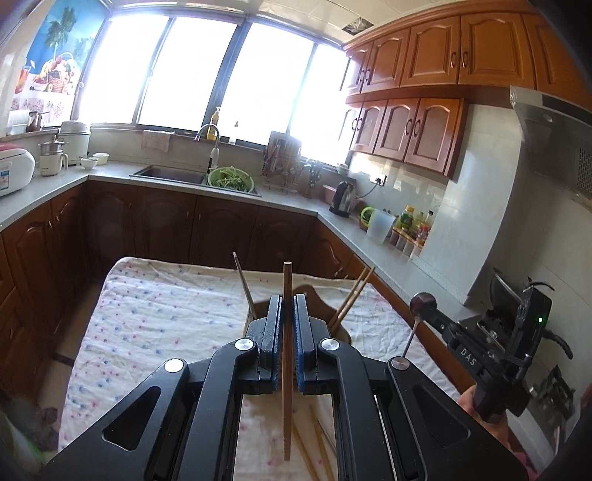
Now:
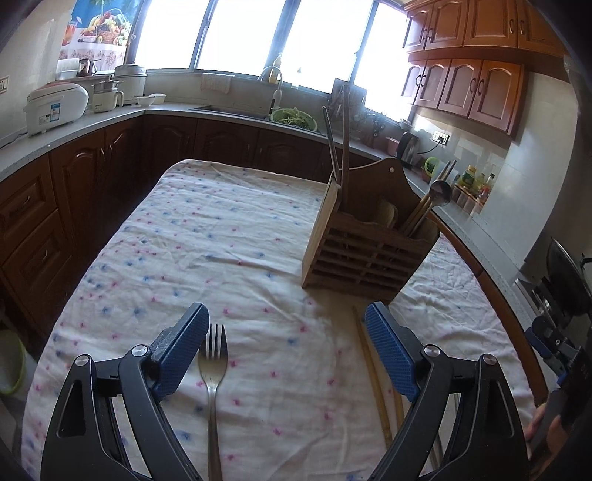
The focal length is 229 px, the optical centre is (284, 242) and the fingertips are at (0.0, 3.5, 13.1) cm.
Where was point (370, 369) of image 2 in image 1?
[301, 449]
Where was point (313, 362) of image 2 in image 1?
[253, 451]
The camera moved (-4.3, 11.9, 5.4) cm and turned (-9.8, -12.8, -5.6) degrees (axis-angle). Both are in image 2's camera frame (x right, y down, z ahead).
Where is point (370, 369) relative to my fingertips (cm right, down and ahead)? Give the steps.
Match in image 1: (301, 449)
Lens distortion: too large to triangulate
Depth by eye ≈ 21.4 cm
Right of the camera ≈ 9.5 cm
Down from the camera ≈ 14.1 cm
Offset = (right, down, depth) - fingertips = (9.5, 14.1, 21.4) - (0.0, 3.5, 13.1) = (9.5, 10.6, 8.3) cm
Would closing now pinch that exact spot? no
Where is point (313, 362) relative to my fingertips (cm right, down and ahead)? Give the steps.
Match in image 1: (253, 451)
Lens distortion: too large to triangulate
Depth by eye ≈ 21.0 cm
Right of the camera ≈ 2.9 cm
Down from the camera ≈ 12.2 cm
Offset = (right, down, depth) - fingertips = (2.9, 12.2, 21.0) - (0.0, 3.5, 13.1) = (2.9, 8.7, 7.9) cm
Would closing now pinch that exact spot? no
